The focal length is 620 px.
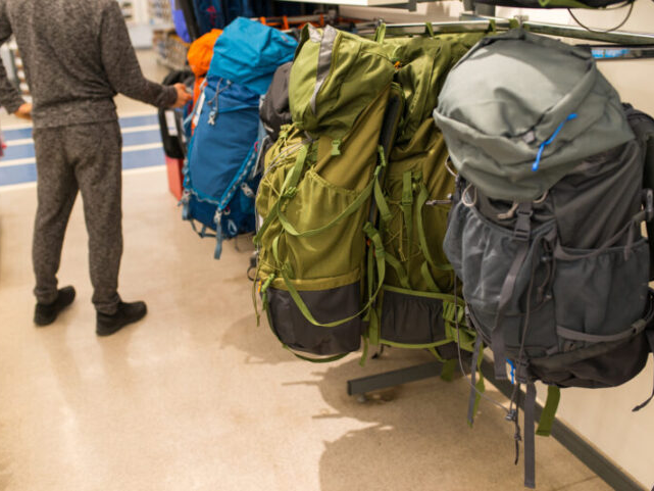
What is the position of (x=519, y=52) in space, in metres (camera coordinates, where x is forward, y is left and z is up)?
(1.37, -0.42, 0.42)

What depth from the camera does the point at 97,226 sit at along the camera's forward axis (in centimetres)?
290

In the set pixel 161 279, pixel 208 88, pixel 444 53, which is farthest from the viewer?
pixel 161 279

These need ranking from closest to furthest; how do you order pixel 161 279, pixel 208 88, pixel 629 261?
pixel 629 261 < pixel 208 88 < pixel 161 279

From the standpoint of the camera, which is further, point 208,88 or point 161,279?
point 161,279

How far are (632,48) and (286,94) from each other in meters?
1.03

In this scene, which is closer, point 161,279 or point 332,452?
point 332,452

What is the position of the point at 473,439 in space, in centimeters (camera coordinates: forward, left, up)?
(235, -55, -73)

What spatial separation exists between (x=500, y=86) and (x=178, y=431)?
1803 mm

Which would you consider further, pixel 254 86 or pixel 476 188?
pixel 254 86

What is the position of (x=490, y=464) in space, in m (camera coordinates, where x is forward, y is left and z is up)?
(2.22, -0.58, -0.78)

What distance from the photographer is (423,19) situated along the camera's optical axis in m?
2.75

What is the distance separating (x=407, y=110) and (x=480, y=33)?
1.04 feet

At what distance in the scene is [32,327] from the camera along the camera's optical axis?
3.15m

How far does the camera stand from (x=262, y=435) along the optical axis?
239 cm

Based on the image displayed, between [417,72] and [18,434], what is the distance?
202cm

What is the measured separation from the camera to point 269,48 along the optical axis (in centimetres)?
247

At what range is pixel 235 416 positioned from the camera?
2.49 meters

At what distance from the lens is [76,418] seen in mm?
2508

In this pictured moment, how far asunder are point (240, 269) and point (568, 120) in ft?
8.84

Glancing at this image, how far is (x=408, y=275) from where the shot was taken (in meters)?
1.95

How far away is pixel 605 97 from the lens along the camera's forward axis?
1300mm

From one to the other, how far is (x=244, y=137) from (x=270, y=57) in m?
0.36
